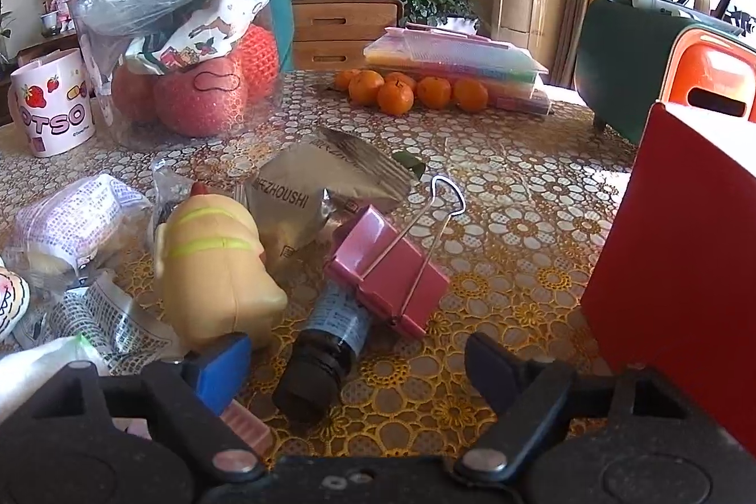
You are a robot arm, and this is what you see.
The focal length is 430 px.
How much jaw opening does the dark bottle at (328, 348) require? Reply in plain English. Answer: The breadth of the dark bottle at (328, 348) is about 2.3 centimeters.
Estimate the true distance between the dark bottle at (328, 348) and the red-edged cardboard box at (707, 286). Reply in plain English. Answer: The estimated distance from the red-edged cardboard box at (707, 286) to the dark bottle at (328, 348) is 13.7 centimeters.
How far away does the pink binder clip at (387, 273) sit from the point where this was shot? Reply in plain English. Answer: Seen from the camera, the pink binder clip at (387, 273) lies at a depth of 16.9 centimeters.
